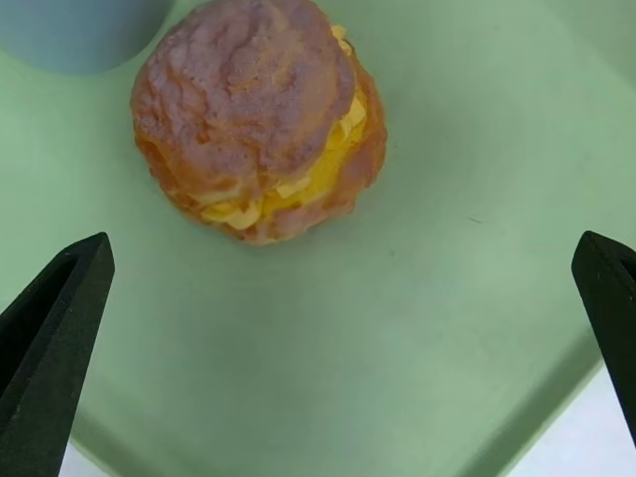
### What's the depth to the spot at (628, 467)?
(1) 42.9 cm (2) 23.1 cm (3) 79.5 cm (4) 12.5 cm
(2)

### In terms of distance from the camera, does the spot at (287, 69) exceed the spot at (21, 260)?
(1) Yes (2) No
(2)

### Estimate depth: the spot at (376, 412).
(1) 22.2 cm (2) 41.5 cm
(1)

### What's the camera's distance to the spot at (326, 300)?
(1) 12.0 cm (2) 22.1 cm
(2)

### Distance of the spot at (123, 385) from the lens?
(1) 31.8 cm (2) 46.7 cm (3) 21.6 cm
(3)

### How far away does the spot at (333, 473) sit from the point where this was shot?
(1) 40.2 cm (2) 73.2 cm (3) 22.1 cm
(3)

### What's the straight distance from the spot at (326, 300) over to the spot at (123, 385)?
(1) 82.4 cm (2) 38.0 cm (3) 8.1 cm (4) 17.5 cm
(3)

